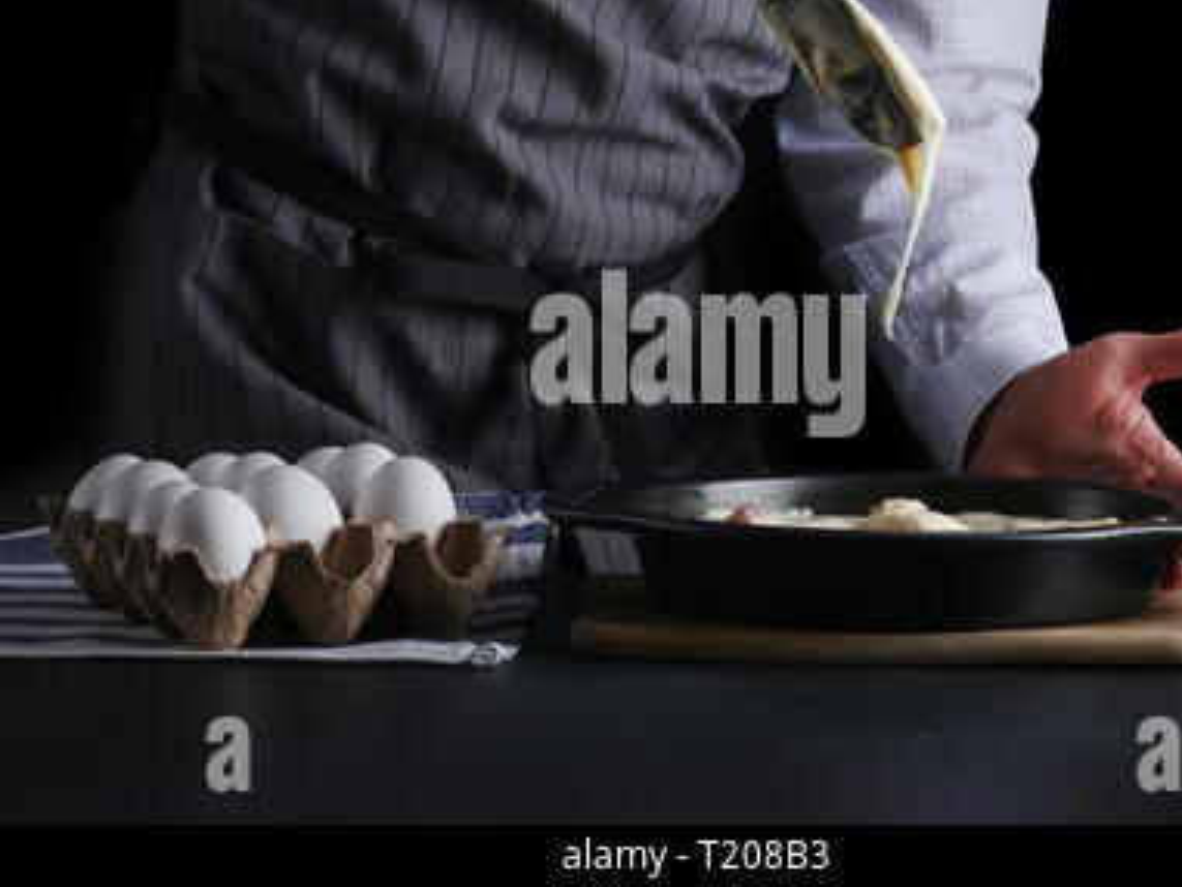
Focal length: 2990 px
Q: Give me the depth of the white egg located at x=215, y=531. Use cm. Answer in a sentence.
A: Relative to the camera, the white egg located at x=215, y=531 sits at a depth of 135.4 centimeters.
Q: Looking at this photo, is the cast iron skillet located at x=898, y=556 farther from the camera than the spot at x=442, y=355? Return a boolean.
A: false
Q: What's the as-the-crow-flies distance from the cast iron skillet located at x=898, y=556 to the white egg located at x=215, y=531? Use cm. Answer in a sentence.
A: The distance separating the cast iron skillet located at x=898, y=556 and the white egg located at x=215, y=531 is roughly 30.9 centimeters.
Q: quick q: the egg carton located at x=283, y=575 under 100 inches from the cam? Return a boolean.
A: true
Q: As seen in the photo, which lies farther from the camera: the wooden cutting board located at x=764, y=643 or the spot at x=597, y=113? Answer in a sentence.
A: In terms of distance to the camera, between the wooden cutting board located at x=764, y=643 and the spot at x=597, y=113 the larger belongs to the spot at x=597, y=113.
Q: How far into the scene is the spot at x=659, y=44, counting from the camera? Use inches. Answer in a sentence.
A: Measured from the camera, the spot at x=659, y=44 is 74.8 inches away.
